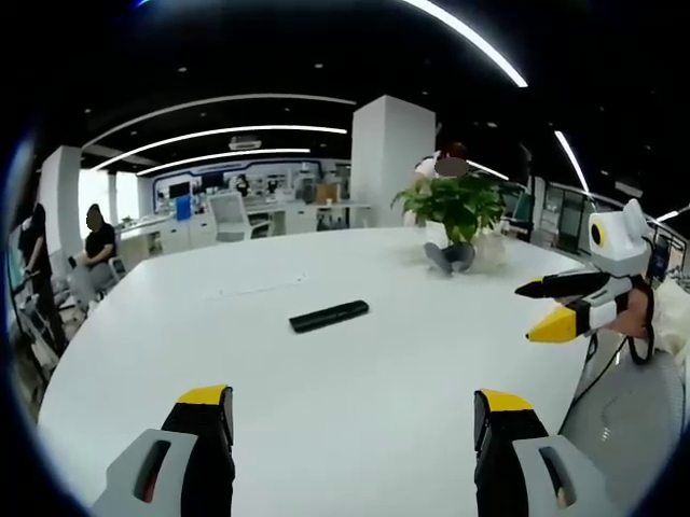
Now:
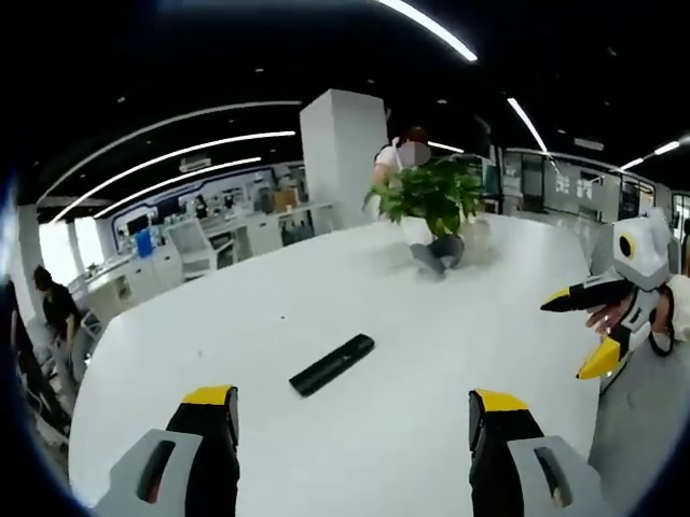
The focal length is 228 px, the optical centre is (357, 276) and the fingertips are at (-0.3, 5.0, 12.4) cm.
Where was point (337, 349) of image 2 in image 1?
[337, 306]
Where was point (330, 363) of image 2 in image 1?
[327, 314]
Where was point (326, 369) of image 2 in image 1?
[322, 317]
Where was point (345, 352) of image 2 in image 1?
[342, 309]
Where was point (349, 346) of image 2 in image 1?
[348, 305]
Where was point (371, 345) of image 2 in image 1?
[366, 309]
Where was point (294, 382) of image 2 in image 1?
[293, 321]
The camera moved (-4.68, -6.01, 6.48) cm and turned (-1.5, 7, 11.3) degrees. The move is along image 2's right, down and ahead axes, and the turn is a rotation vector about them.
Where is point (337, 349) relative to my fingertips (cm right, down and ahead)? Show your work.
In image 1: (337, 306)
Lens distortion: too large to triangulate
Depth: about 35.6 cm
Right of the camera: about -3.1 cm
Down from the camera: about 11.8 cm
From the fingertips = (right, down, depth) - fingertips = (-3.1, 11.8, 35.6) - (-0.3, 5.0, 12.4) = (-2.8, 6.8, 23.2) cm
Would the fingertips close on that exact spot? no
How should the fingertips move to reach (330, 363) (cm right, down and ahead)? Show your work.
In image 1: (327, 314)
Lens distortion: too large to triangulate
Depth: about 33.0 cm
Right of the camera: about -4.1 cm
Down from the camera: about 13.3 cm
From the fingertips = (right, down, depth) - fingertips = (-4.1, 13.3, 33.0) - (-0.3, 5.0, 12.4) = (-3.8, 8.3, 20.6) cm
Would the fingertips close on that exact spot? no
